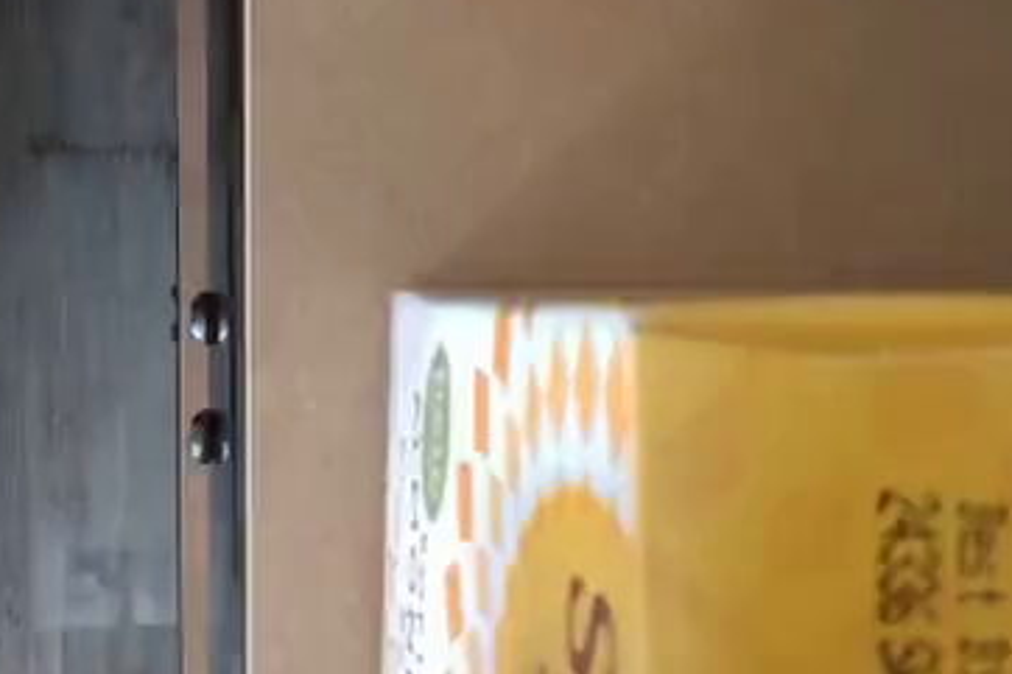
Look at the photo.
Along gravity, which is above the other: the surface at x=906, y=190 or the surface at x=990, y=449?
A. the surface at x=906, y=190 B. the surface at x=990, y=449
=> B
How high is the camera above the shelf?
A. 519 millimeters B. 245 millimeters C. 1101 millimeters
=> B
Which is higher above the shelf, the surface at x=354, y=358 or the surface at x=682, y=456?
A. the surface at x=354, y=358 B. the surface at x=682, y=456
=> B
